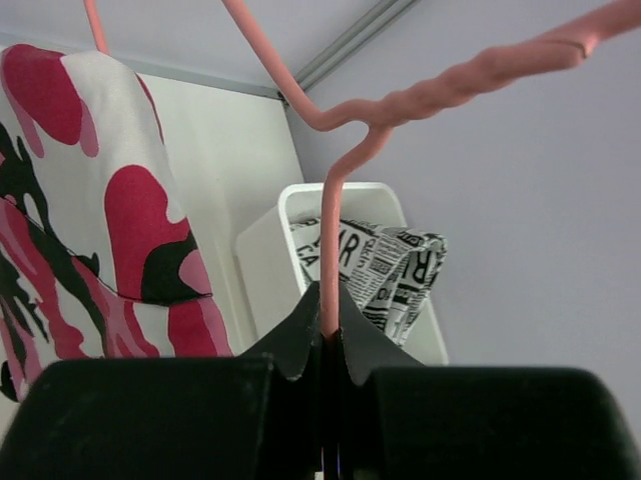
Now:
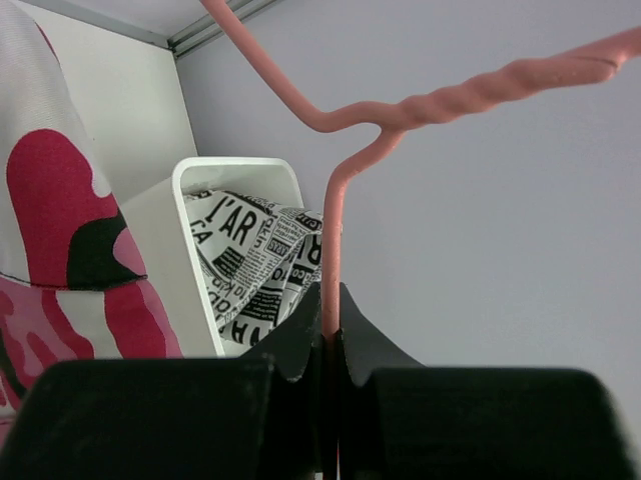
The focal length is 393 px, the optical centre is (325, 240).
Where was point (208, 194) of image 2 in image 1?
[315, 222]
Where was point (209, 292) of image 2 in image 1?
hidden
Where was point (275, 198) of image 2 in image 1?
[379, 220]
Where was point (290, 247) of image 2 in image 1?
[393, 265]
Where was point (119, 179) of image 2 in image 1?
[241, 212]
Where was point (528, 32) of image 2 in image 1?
out of view
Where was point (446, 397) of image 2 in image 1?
on the gripper
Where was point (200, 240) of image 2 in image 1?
[308, 263]
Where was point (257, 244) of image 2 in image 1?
[361, 264]
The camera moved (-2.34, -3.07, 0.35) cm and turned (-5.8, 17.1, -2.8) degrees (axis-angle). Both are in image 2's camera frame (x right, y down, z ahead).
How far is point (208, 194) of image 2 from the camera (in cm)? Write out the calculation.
In image 1: (315, 222)
Lens distortion: small
Corrected for the turn = (315, 222) rotated by (5.8, -17.1, 2.8) degrees = (194, 176)
Parallax in y = 176 − 194 = -18 px
Pixels from centre = 176 − 240 = -64 px
Depth = (focal length × move down − pixels from centre × move ahead) / parallax = (393 × (-3.07) − (-64) × 0.35) / (-18) = (-1206.51 − (-22.4)) / (-18) = -1184.11 / (-18) = 65.8 cm
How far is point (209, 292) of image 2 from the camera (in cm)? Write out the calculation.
In image 1: hidden, so can't triangulate
Depth by eye ≈ 56.3 cm
